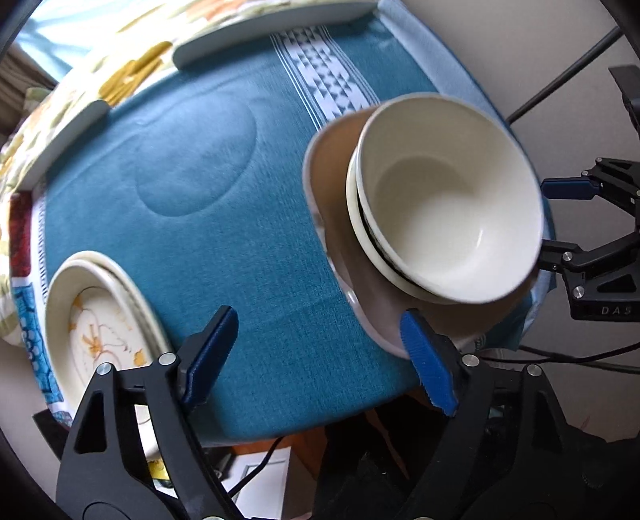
I need to know which is nearer the camera, point 199,59 or point 450,178.
Answer:
point 450,178
In terms of distance from the camera, does point 285,301 exceed point 371,317? Write 1 for yes and 0 for no.
Answer:
1
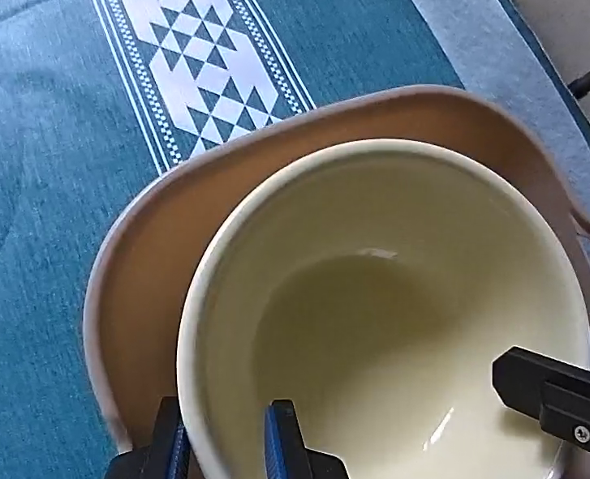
I need to know which is nearer the camera, point 515,100 or point 510,240.
Answer:
point 510,240
In terms of distance from the camera, does point 346,6 exceed point 426,435? Write 1 for yes and 0 for no.
Answer:
1
